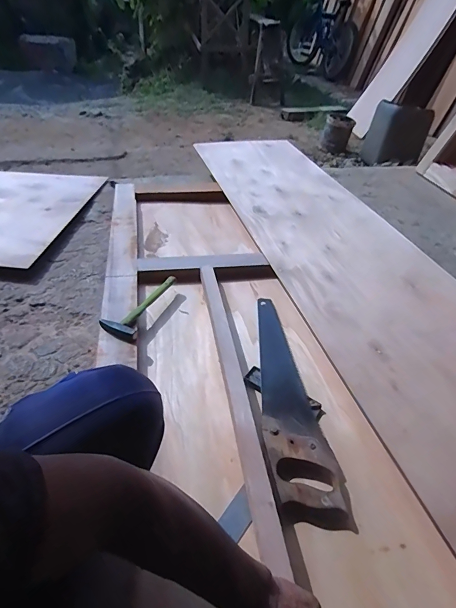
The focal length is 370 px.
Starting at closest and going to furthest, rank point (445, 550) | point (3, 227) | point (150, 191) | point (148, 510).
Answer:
point (148, 510), point (445, 550), point (3, 227), point (150, 191)

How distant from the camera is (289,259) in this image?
3.408 ft

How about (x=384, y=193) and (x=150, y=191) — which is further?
(x=384, y=193)

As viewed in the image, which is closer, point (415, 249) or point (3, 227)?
point (415, 249)

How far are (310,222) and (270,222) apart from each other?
0.426 feet

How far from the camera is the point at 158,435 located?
15.35 inches

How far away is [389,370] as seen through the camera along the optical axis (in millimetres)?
756

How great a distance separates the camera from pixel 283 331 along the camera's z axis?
2.838 feet

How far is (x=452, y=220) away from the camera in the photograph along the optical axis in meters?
1.489

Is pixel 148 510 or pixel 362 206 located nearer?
pixel 148 510

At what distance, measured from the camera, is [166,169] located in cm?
221.9

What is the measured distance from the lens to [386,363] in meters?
0.772

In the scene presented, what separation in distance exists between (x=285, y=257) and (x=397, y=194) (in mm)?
921

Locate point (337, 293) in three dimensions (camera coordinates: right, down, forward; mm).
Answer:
(277, -24, 947)

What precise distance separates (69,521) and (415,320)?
85.8 cm

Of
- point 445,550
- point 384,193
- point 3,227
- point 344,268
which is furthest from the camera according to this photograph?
point 384,193

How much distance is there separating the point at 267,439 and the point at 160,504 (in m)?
0.321

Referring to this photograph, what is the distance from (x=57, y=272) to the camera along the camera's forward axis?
1107mm

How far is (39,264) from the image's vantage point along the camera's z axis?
3.626 ft

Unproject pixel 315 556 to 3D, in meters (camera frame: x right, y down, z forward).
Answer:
(0.128, 0.371, 0.519)

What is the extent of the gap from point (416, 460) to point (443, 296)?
20.03 inches

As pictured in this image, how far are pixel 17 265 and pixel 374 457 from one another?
106.1 centimetres

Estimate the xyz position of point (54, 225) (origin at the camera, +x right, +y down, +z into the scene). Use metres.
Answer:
(-0.602, -0.269, 1.269)
